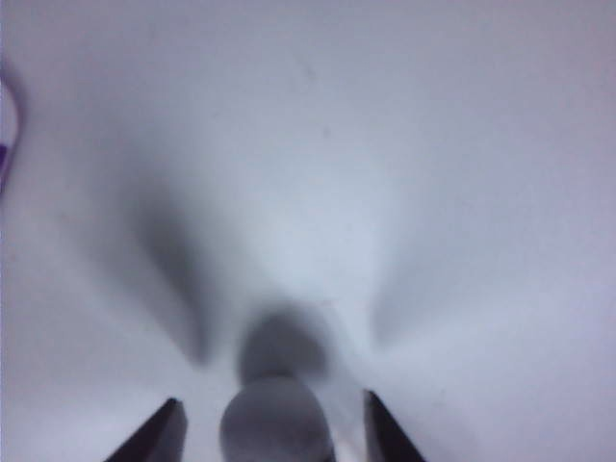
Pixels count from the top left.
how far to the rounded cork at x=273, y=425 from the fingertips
0.4 cm
